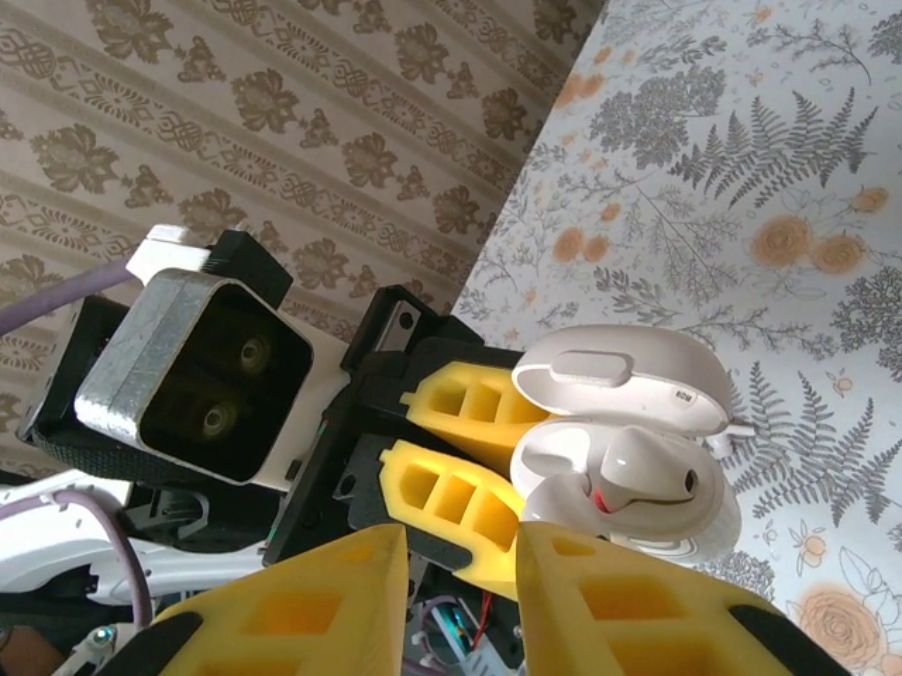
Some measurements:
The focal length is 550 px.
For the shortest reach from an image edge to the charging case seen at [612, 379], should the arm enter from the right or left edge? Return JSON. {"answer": "right"}
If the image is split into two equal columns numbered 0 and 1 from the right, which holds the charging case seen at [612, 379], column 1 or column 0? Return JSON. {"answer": "column 0"}
